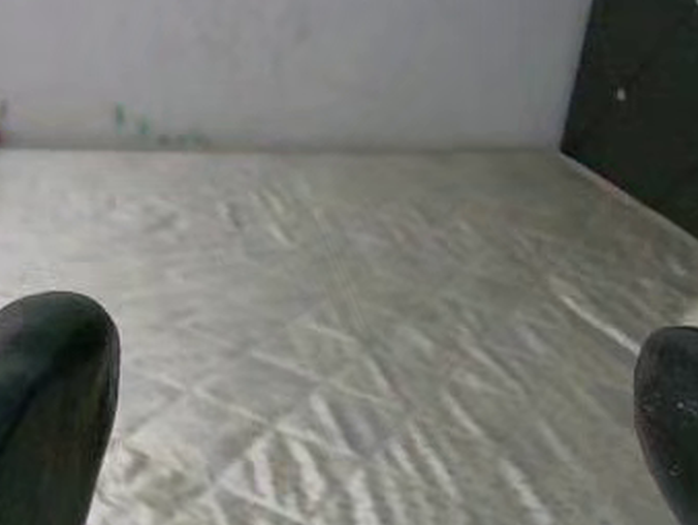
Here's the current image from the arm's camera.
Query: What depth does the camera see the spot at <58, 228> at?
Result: approximately 108.8 cm
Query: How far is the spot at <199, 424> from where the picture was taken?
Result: approximately 75.6 cm
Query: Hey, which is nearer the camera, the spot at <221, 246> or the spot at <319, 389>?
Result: the spot at <319, 389>
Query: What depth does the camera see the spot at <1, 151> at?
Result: approximately 130.9 cm
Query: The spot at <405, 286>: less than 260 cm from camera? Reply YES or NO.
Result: YES
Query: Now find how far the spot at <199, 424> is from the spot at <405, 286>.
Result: approximately 38.3 cm
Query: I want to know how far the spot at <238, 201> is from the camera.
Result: approximately 124.1 cm
